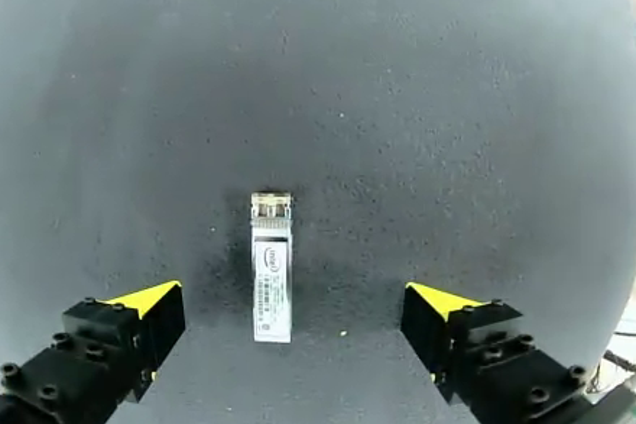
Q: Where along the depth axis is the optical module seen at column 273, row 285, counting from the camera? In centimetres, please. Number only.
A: 10
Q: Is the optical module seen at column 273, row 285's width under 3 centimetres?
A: Yes
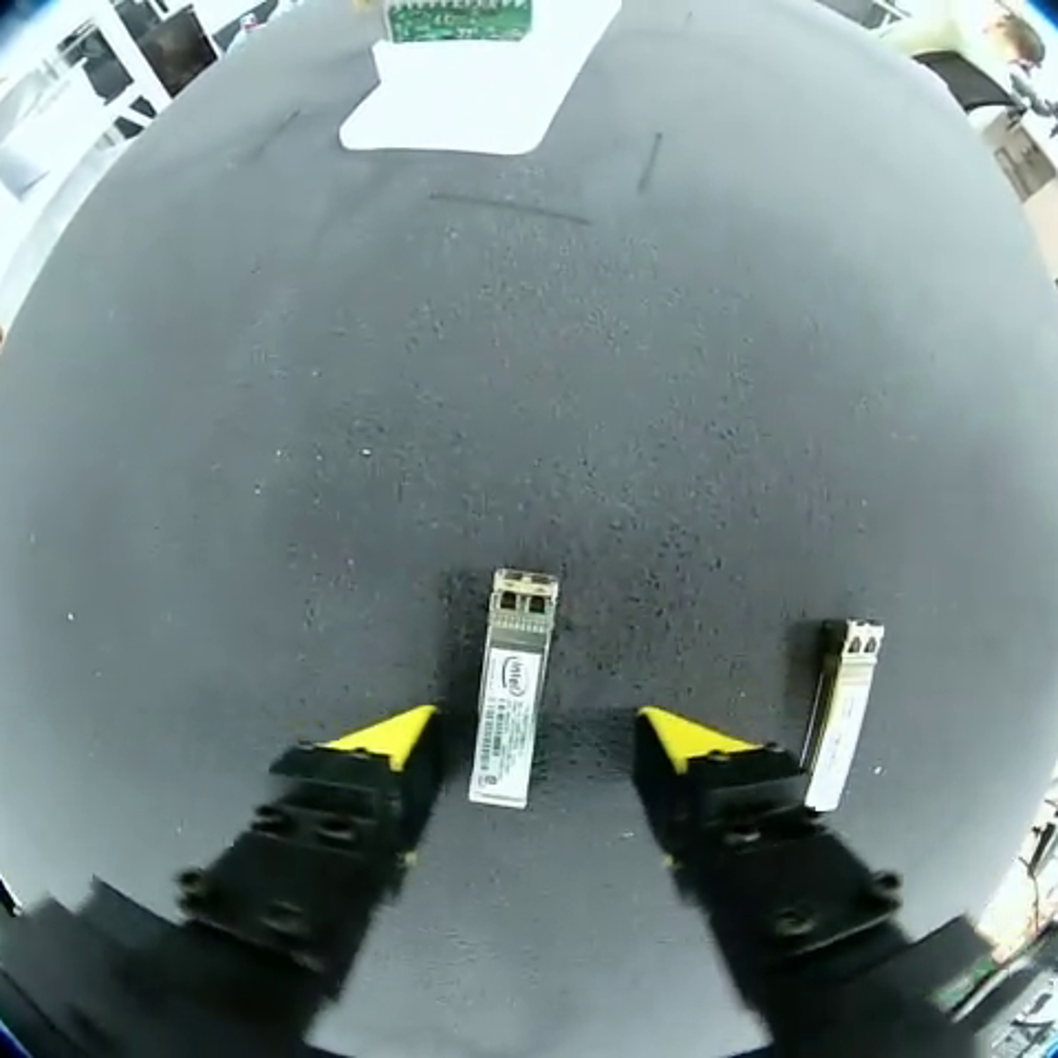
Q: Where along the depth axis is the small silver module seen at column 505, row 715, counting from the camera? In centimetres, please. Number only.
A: 10
